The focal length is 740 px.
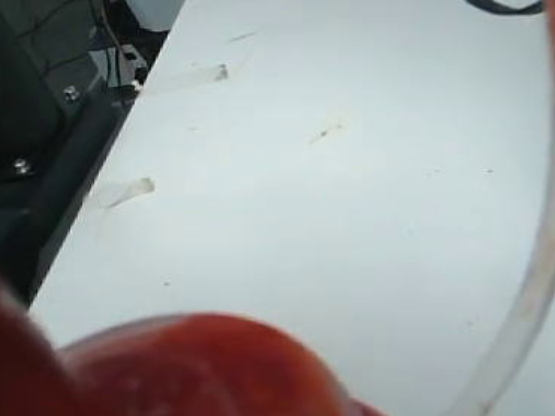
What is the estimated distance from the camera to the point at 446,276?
1.001ft

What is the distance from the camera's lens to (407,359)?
281 millimetres

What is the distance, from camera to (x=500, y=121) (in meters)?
0.37

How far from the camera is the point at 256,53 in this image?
49.5cm

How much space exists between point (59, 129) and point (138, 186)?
69 millimetres

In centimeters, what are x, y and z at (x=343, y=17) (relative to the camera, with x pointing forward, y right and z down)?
(49.6, 4.4, -12.9)

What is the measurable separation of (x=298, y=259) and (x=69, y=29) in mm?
2364

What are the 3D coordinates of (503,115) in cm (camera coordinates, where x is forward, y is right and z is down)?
(37.0, 11.5, -4.7)

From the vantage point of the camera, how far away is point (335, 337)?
30.0 cm

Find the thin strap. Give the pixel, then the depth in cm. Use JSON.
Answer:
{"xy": [551, 223], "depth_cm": 30.8}

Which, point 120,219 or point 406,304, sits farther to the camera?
point 120,219

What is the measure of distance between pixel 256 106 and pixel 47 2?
250.6 centimetres

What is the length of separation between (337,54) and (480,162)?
5.82 inches

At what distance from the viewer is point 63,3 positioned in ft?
8.84

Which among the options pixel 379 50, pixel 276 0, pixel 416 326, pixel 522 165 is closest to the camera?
pixel 416 326

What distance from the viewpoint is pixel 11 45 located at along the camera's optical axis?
427mm

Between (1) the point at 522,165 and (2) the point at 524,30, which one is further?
(2) the point at 524,30

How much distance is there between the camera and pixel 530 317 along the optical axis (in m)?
0.28
